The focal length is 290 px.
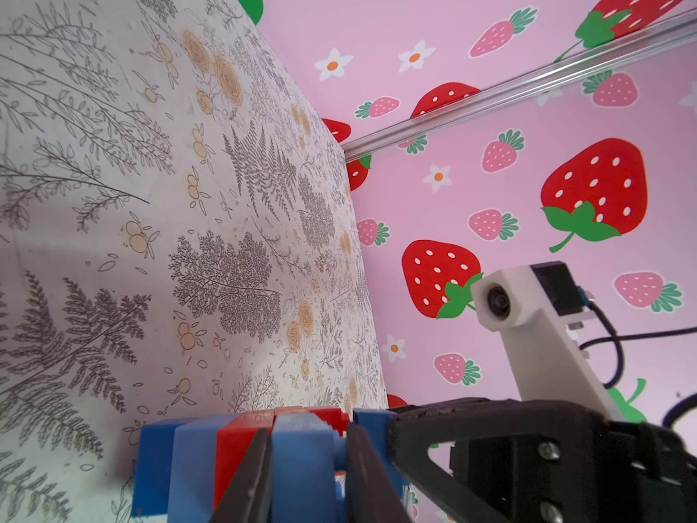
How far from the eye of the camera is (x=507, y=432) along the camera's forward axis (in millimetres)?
121

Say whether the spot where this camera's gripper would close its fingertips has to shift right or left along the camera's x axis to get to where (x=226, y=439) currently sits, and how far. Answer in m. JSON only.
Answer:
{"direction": "left", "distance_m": 0.030}

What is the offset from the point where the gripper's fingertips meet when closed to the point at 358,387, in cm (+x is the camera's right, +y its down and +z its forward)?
(2.6, 14.0, 38.2)

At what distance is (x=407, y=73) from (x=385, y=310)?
476 mm

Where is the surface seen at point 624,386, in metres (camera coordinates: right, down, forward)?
(0.486, 0.209, 0.578)

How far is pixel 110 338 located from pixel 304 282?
0.757 feet

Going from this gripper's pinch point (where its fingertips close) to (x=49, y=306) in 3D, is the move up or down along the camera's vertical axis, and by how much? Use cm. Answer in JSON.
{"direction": "up", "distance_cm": 3.7}

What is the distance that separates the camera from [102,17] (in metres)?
0.154

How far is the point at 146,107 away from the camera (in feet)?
0.564

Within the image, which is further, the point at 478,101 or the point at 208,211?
the point at 478,101

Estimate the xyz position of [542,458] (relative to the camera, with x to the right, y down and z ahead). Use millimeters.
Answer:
(75, 73, 122)

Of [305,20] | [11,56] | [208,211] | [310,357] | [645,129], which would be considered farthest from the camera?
[645,129]

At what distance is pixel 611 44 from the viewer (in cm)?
66.3

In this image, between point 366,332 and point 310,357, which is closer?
point 310,357

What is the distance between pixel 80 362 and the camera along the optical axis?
0.361 ft

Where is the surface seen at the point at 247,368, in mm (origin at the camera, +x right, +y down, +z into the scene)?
(-79, 78, 217)

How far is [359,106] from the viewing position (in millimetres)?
637

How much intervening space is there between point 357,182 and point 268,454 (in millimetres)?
744

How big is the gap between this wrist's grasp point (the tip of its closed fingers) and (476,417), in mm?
68

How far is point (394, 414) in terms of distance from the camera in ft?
0.402

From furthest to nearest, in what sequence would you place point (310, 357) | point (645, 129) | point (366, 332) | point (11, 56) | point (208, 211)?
point (645, 129) → point (366, 332) → point (310, 357) → point (208, 211) → point (11, 56)

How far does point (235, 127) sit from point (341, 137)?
0.501m

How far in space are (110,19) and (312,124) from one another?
0.377m

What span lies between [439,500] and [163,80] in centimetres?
27.0

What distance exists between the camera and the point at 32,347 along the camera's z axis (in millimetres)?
96

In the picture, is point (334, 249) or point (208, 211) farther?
point (334, 249)

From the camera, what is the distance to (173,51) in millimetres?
206
